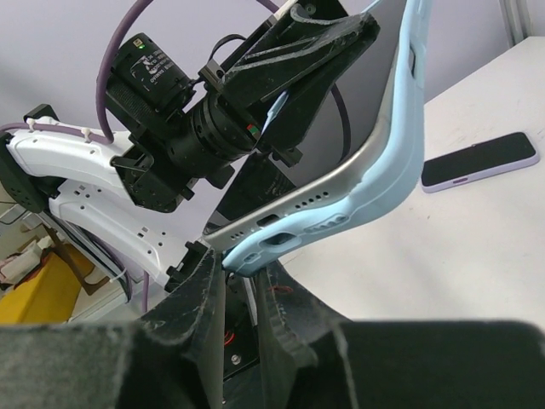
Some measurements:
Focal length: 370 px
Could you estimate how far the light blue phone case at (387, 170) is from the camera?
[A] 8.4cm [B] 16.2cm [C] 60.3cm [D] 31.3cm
[A]
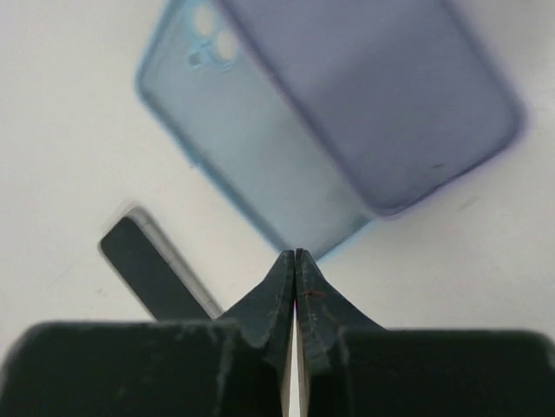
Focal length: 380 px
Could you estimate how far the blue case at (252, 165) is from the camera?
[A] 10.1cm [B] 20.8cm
[B]
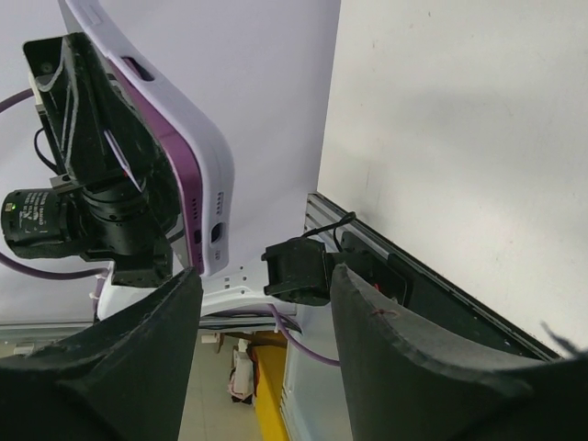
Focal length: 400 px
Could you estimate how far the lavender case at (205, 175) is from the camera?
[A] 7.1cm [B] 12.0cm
[B]
